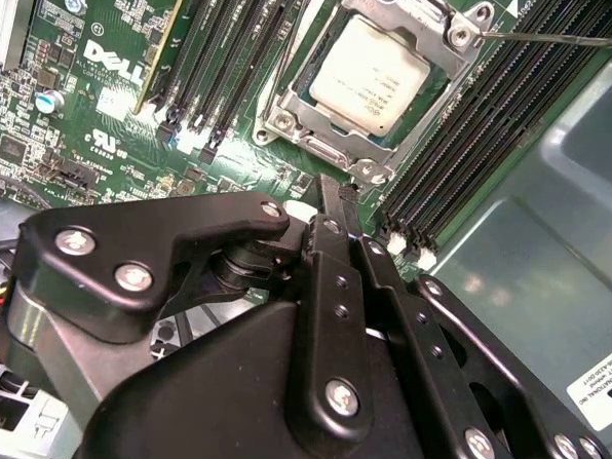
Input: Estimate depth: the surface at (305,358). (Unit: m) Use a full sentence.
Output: From the viewpoint of this photo, the surface at (305,358) is 0.069 m away.
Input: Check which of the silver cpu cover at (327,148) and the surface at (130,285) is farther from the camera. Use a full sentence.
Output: Ranking the silver cpu cover at (327,148) and the surface at (130,285) by depth, the farther comes out as the silver cpu cover at (327,148).
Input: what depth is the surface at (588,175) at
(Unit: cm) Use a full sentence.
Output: Seen from the camera, the surface at (588,175) lies at a depth of 17.2 cm.
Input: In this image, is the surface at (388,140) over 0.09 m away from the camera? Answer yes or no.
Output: Yes
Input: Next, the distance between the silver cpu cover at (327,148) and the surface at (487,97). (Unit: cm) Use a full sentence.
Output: distance from the silver cpu cover at (327,148) to the surface at (487,97) is roughly 7.8 cm
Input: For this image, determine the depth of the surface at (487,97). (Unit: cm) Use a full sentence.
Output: The surface at (487,97) has a depth from the camera of 18.8 cm.
